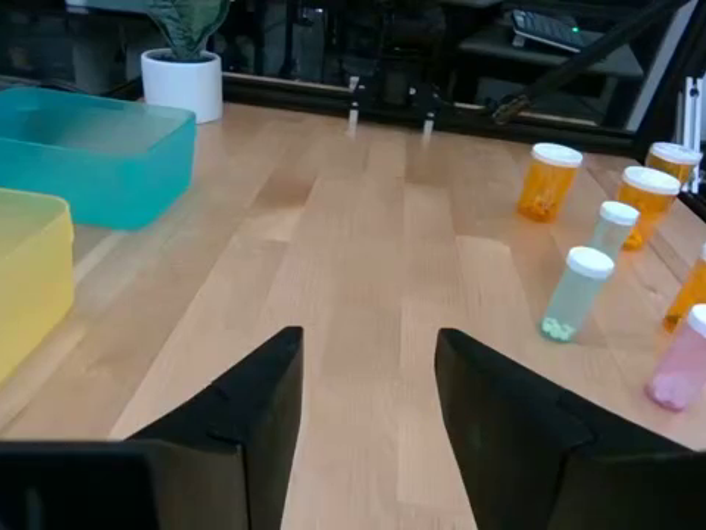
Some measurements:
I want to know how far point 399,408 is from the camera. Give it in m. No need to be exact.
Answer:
0.26 meters.
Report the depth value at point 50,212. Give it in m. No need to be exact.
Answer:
0.27 meters.
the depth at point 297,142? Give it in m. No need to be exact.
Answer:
0.58 meters.
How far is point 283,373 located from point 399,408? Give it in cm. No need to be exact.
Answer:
19 centimeters.
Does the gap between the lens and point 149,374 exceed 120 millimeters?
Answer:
Yes.
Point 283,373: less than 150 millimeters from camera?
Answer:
Yes.
